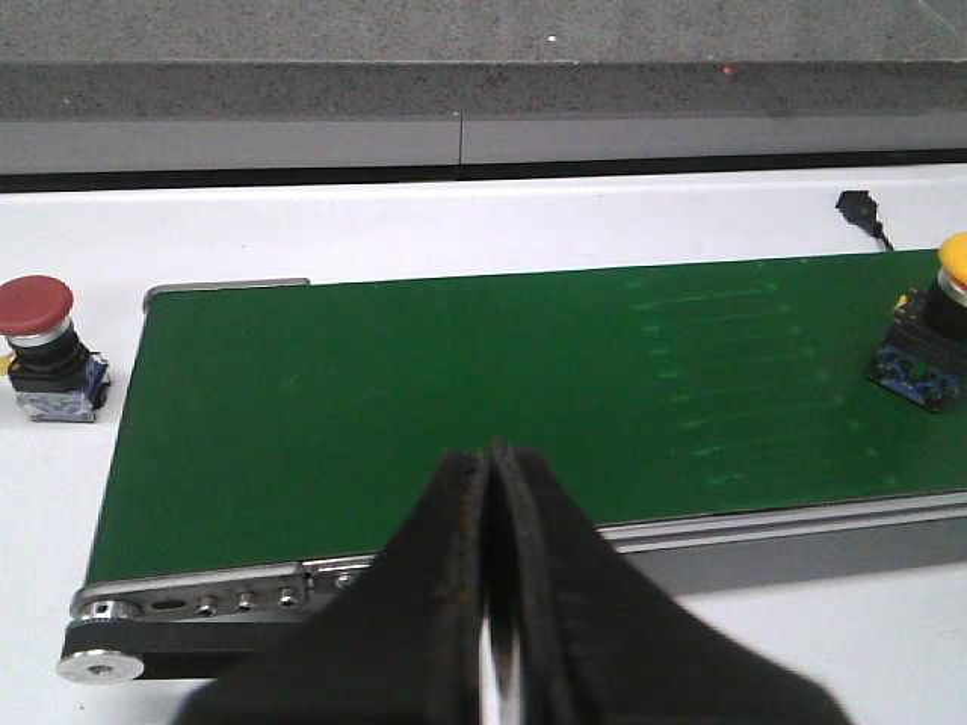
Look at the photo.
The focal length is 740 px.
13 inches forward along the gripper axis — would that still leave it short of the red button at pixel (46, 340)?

no

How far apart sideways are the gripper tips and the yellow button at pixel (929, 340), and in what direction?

7.9 inches to the right

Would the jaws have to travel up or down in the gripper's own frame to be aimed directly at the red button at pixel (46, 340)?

down

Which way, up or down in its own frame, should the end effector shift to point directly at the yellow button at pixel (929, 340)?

down

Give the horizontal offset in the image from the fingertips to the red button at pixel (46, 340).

8.0 inches to the left

